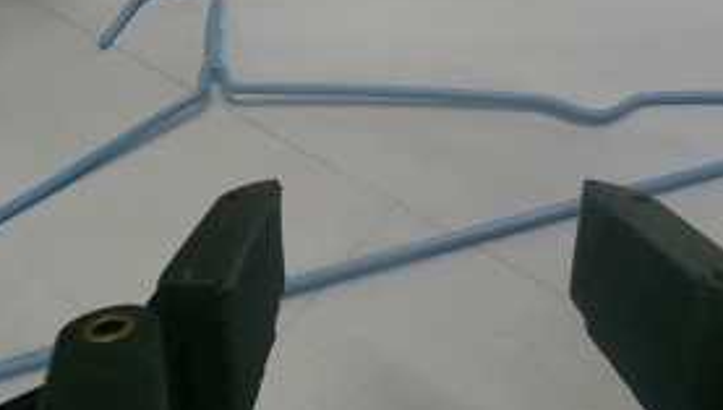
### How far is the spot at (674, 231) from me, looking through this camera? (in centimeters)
8.0 cm or so.

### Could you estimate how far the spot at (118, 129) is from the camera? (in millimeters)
Depth: 235 mm.

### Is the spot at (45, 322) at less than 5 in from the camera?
No

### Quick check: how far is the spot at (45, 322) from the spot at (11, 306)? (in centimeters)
They're about 1.5 cm apart.

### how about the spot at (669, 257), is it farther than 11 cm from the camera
No

